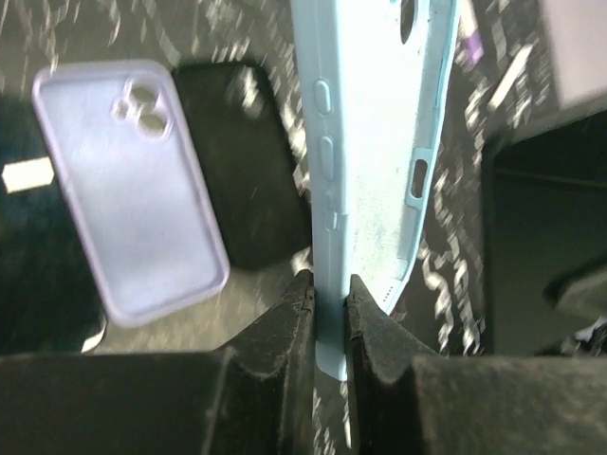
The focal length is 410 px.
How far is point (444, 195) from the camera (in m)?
0.439
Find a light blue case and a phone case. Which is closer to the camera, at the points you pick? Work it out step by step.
Light blue case: at (345, 70), depth ~ 8.7 cm
Phone case: at (105, 103), depth ~ 24.4 cm
Compare the depths: 8.7 < 24.4
Closer: light blue case
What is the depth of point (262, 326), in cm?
9.2
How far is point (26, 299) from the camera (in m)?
0.216
